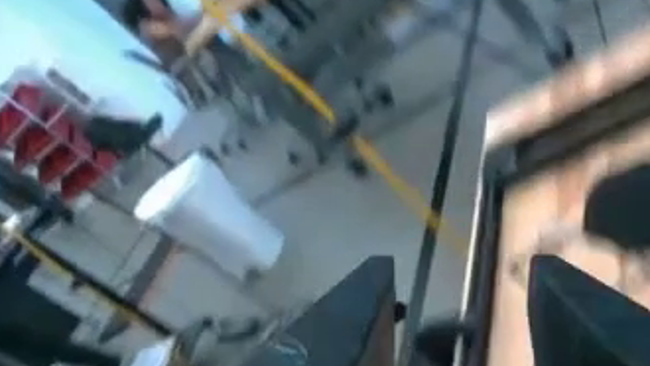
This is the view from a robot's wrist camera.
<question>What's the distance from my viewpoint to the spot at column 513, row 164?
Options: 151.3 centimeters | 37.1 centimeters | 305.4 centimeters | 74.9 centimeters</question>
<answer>74.9 centimeters</answer>
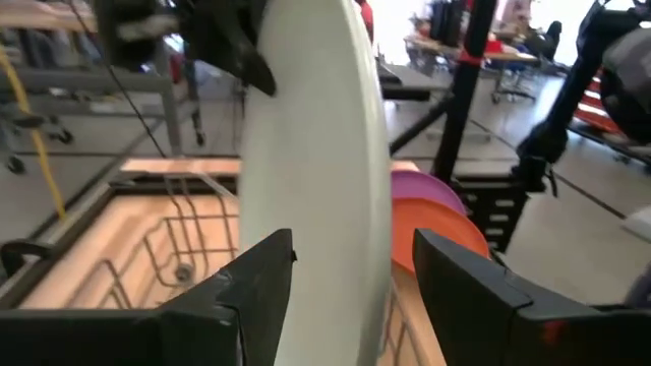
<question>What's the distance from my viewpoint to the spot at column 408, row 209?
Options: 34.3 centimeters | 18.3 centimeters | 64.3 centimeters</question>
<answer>64.3 centimeters</answer>
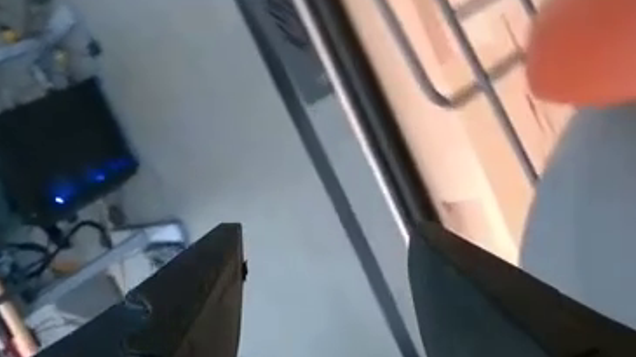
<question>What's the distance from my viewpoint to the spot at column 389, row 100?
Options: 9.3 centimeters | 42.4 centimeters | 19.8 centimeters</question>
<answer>42.4 centimeters</answer>
